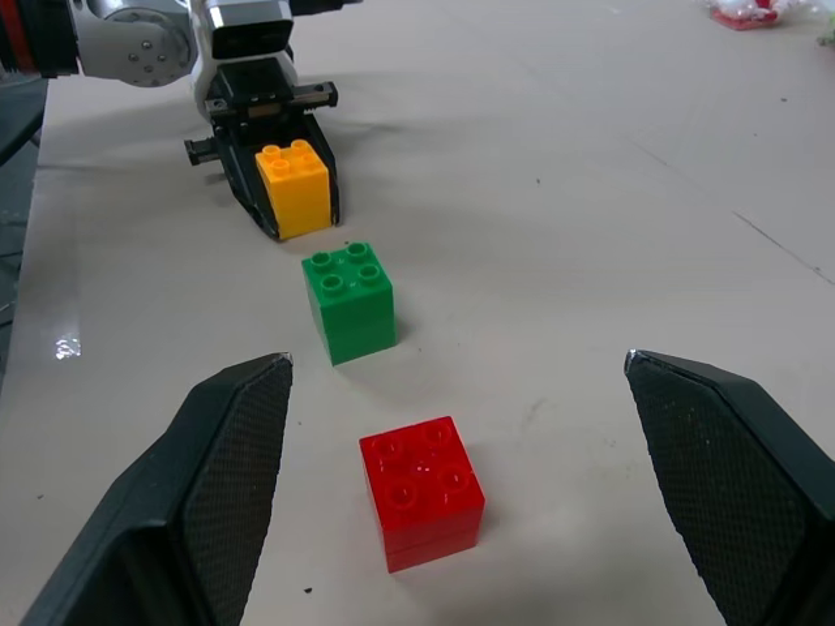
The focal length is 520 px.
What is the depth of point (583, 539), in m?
0.17
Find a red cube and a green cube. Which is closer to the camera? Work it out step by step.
Red cube: at (427, 496), depth ≈ 14.5 cm
Green cube: at (349, 286), depth ≈ 20.4 cm
Depths: 14.5 < 20.4
Closer to the camera: red cube
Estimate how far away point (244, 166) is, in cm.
27.8
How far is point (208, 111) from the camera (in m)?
0.28
